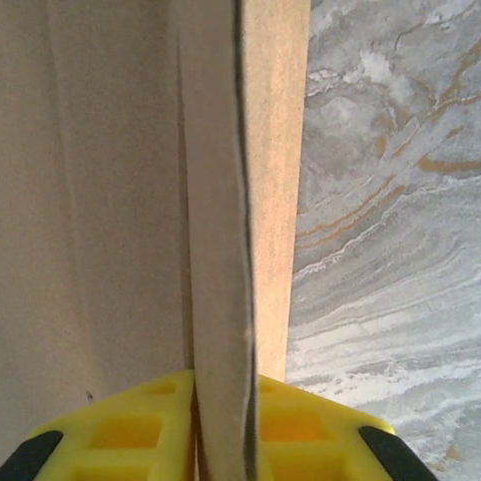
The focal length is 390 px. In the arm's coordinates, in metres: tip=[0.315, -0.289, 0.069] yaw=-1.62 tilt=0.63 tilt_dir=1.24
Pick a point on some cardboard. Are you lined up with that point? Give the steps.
Cardboard: pixel (75, 97)
Going straight down, the gripper lands at: (294, 310)
Error right in the image ≈ -0.080 m
Error up in the image ≈ 0.071 m
Image right, in the arm's axes = (cos(yaw), sin(yaw)) = (cos(-1.62), sin(-1.62)) = (-0.049, -0.999)
Image up, in the arm's axes = (-sin(yaw), cos(yaw)) = (0.999, -0.049)
Move = error right × image right + error up × image up = -0.080 × (-0.049, -0.999) + 0.071 × (0.999, -0.049) = (0.075, 0.076) m
New position = tip + move = (0.315, -0.289) + (0.075, 0.076) = (0.390, -0.213) m
Length of the move = √(0.075² + 0.076²) = 0.107 m
Lined up (within 0.02 m)? 0.107 ≥ 0.02, so no
